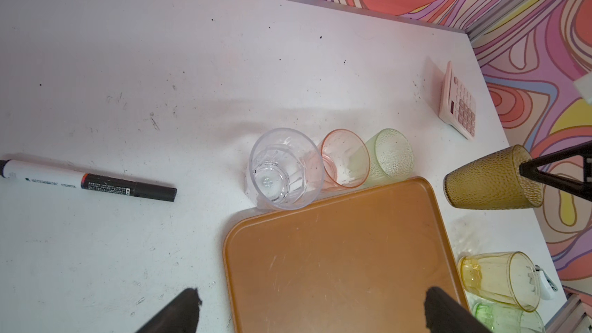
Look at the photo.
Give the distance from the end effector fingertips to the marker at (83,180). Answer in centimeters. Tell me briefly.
Approximately 26.6 centimeters.
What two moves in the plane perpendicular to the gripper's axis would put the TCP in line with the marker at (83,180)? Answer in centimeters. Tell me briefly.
You'd move 22.2 centimeters to the left and 2.4 centimeters down.
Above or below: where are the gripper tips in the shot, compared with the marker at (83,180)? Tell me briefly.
The gripper tips appear below the marker at (83,180) in the shot.
